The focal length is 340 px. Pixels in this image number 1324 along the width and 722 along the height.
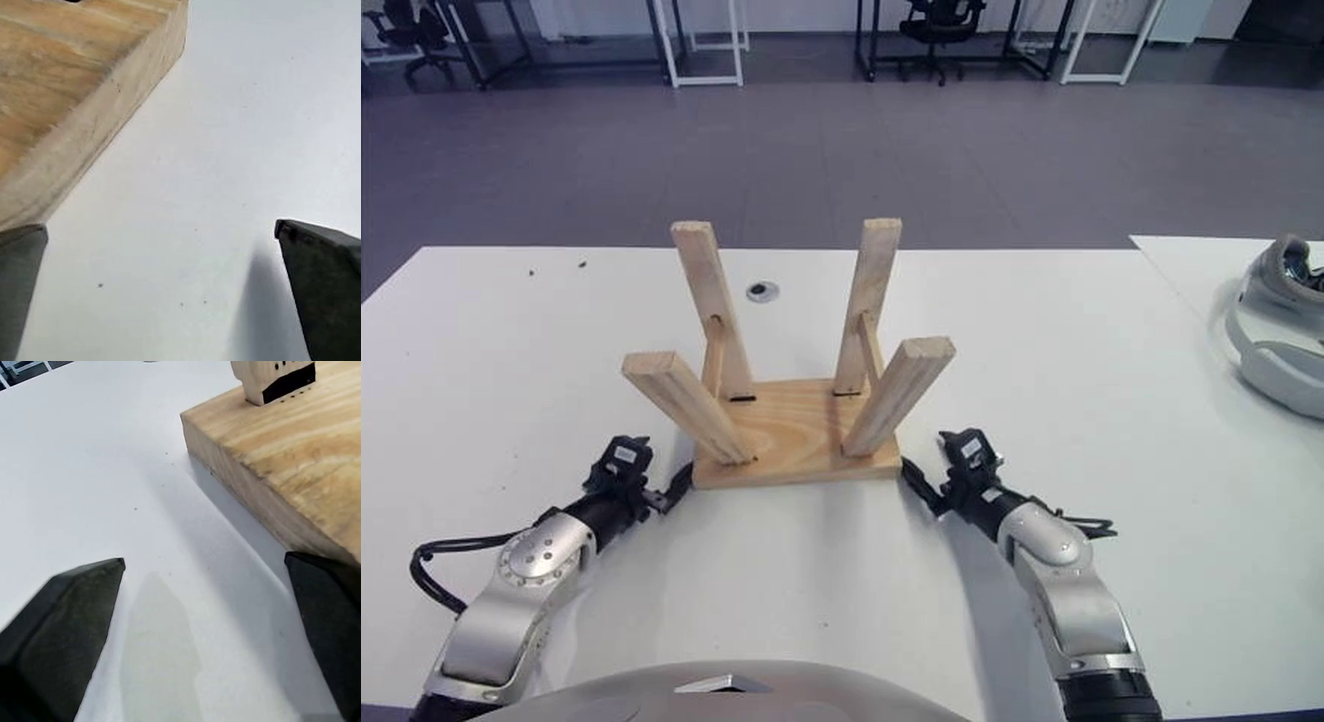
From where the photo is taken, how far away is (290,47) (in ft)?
0.677

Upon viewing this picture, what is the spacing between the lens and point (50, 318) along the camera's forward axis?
3.72 inches

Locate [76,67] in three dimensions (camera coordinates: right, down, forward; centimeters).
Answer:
(-3.7, -4.0, 12.3)

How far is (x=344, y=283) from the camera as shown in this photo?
69 mm

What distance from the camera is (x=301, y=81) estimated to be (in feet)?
0.603

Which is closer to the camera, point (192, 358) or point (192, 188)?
point (192, 358)

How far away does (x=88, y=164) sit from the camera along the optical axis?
0.128 m

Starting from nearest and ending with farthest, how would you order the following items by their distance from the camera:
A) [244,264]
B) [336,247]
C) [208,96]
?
[336,247], [244,264], [208,96]

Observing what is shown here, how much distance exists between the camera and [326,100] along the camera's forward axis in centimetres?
17.5

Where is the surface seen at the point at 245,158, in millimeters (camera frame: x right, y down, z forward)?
(26, -9, 142)

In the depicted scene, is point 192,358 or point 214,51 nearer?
point 192,358

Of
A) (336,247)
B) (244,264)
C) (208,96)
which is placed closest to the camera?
(336,247)

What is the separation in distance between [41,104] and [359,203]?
4.61 inches

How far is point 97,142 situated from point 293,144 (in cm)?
8.3

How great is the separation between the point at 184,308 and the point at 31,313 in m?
0.043

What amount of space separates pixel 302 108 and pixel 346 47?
0.077 m

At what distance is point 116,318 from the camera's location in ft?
0.313

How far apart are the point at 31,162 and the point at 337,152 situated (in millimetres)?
121

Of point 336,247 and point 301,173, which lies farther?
point 301,173

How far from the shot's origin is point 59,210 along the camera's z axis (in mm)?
118

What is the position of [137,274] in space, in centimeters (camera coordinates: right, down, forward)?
(-1.3, 2.9, 10.5)

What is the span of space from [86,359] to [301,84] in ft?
0.525

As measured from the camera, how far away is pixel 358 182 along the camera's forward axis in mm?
139
